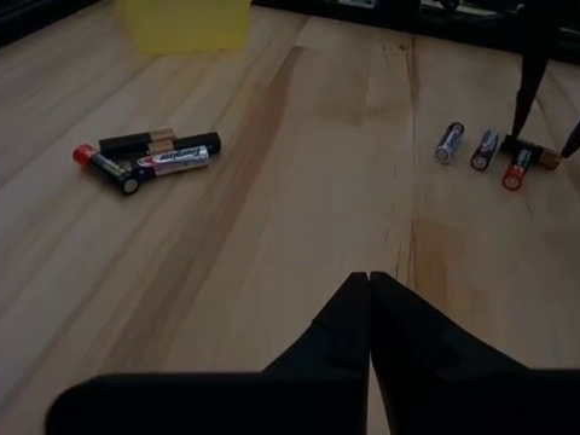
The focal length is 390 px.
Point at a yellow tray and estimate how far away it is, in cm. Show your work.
Position in the image: (175, 25)
Opposite edges: (128, 27), (247, 27)
Apparent size = 247 − 128 = 119 px
Physical size ≈ 11.3 cm
Distance from the camera = focal length × physical size ÷ apparent size = 390 × 11.3 ÷ 119 = 37.0 cm
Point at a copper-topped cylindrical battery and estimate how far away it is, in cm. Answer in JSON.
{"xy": [127, 146], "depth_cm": 26.4}
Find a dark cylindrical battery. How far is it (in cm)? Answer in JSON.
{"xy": [92, 161], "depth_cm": 24.9}
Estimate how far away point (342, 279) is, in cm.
22.1
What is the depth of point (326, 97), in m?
0.372
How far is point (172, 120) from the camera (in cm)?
31.2
